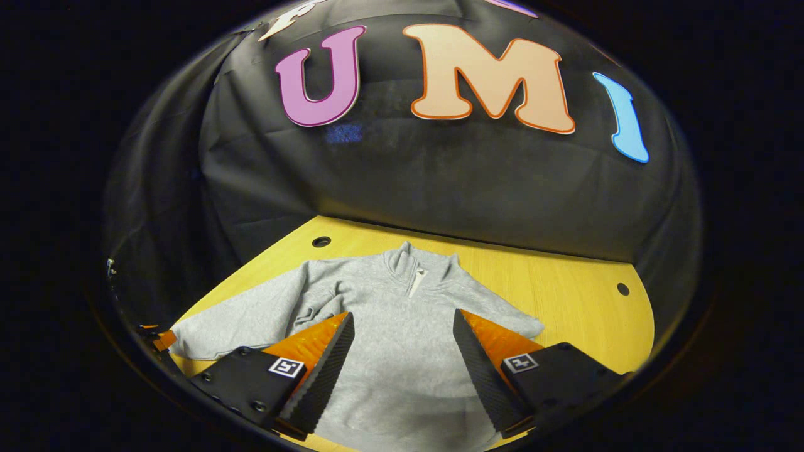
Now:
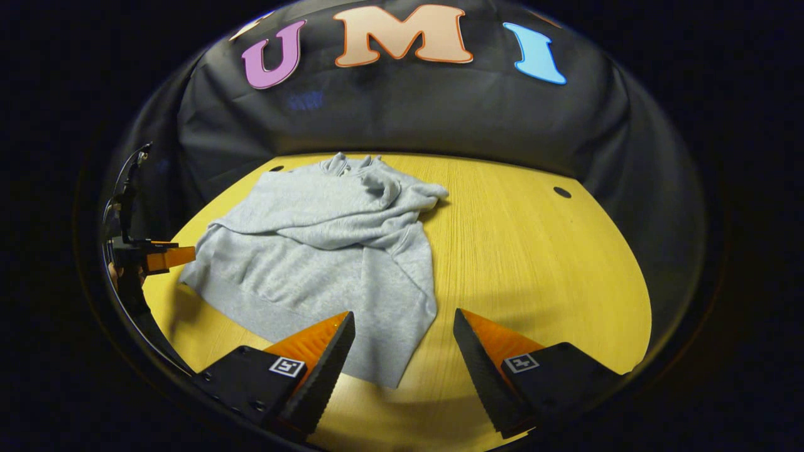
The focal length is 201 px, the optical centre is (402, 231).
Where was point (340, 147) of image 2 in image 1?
[399, 225]
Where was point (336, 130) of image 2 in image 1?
[399, 203]
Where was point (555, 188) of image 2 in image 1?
[618, 285]
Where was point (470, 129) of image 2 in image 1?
[557, 221]
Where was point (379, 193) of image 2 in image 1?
hidden
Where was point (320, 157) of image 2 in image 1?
[374, 232]
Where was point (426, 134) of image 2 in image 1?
[509, 223]
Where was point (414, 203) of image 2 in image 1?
hidden
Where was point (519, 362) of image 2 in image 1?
on the gripper
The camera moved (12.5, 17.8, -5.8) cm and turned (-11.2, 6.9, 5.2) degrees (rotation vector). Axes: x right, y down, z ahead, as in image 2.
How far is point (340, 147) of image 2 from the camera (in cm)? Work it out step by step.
In image 1: (399, 225)
Lens distortion: too large to triangulate
Depth ≈ 56.6 cm
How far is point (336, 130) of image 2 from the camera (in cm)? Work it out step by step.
In image 1: (399, 203)
Lens distortion: too large to triangulate
Depth ≈ 52.0 cm
